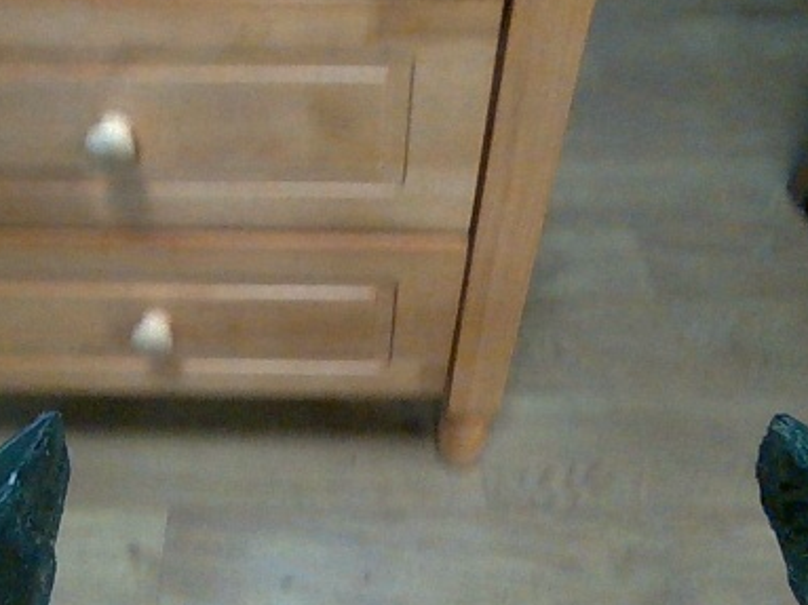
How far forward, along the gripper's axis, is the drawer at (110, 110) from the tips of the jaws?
31.9 cm
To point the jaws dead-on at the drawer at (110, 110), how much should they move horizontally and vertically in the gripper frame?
left 11.6 cm; down 8.1 cm
